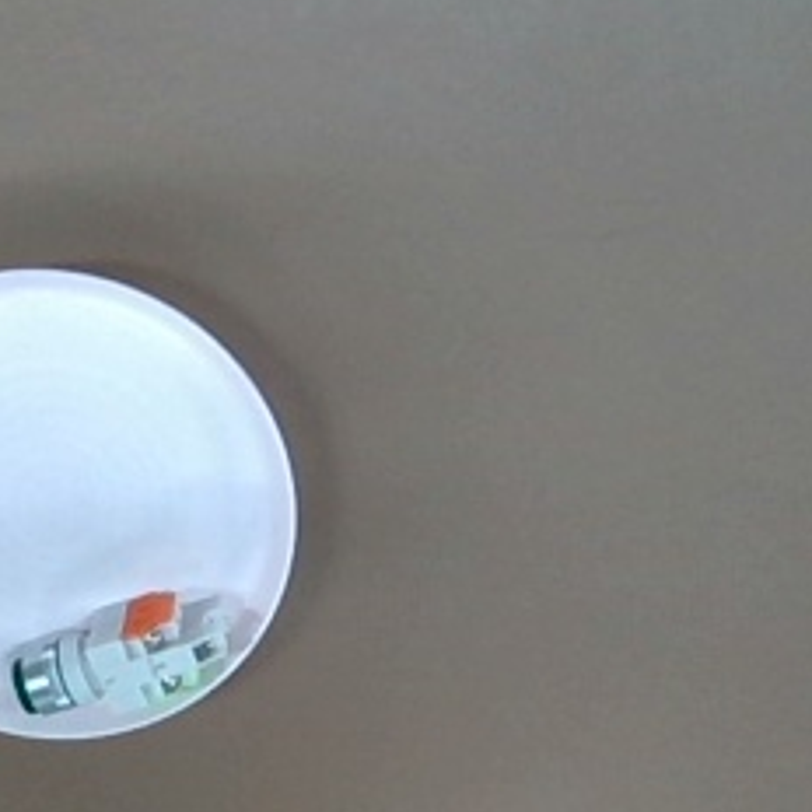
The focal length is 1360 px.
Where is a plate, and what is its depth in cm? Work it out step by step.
Pixel: (43, 453)
Endpoints: (49, 271), (49, 736)
Apparent span = 736 - 271 = 465 px
True span ≈ 18.0 cm
Distance = focal length · true span / apparent span = 1360 · 18.0 / 465 = 52.6 cm
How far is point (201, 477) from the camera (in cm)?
50.6
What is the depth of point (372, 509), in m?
0.515
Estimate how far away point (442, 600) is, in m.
0.527
